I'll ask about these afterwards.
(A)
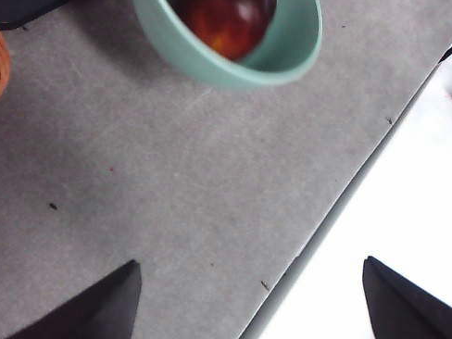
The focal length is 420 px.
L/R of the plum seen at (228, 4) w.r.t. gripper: left
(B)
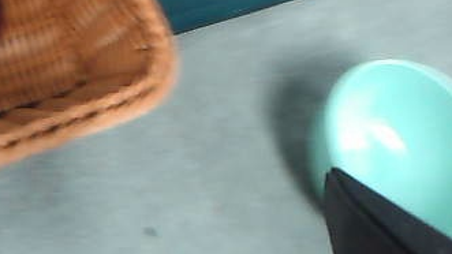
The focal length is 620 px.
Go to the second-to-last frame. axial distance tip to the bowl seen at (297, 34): 209 mm
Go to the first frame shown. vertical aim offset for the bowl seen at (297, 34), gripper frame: up: 56 mm
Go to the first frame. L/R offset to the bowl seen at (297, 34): right: 31 mm
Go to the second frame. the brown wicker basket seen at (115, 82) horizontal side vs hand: left
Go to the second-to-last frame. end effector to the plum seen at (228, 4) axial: 175 mm
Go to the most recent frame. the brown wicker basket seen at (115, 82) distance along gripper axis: 195 mm
